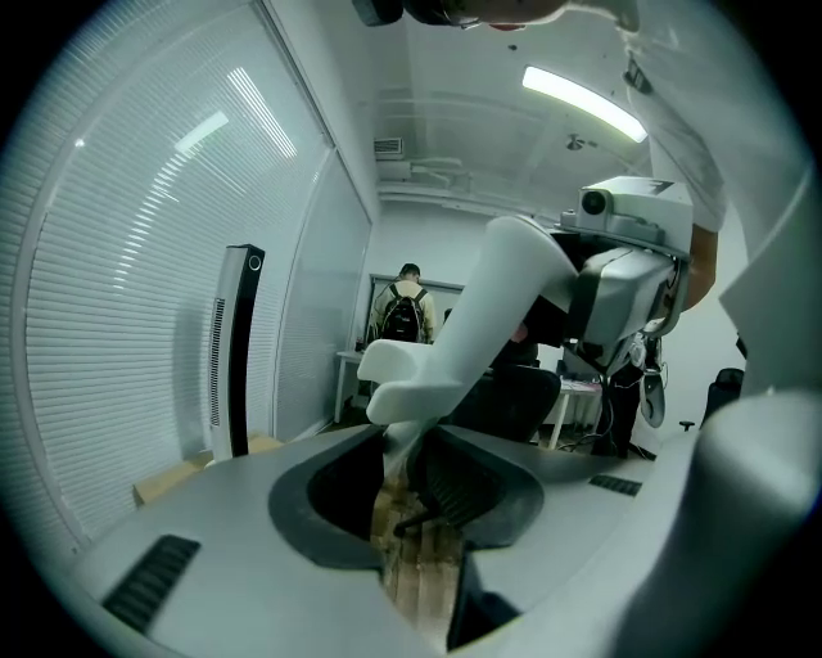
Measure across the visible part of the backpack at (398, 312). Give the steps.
Real size: about 29.5 cm
Endpoints: (385, 310), (422, 317)
Apparent size = sqrt((422 - 385)^2 + (317 - 310)^2) = 38 px
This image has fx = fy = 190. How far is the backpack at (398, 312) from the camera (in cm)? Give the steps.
Distance = focal length * real size / apparent size = 190 * 29.5 / 38 = 147.5 cm
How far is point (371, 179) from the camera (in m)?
1.951
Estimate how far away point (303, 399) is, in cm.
138.7
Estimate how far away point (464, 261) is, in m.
2.464
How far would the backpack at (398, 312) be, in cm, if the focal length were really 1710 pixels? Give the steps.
Distance = focal length * real size / apparent size = 1710 * 29.5 / 38 = 1327.5 cm
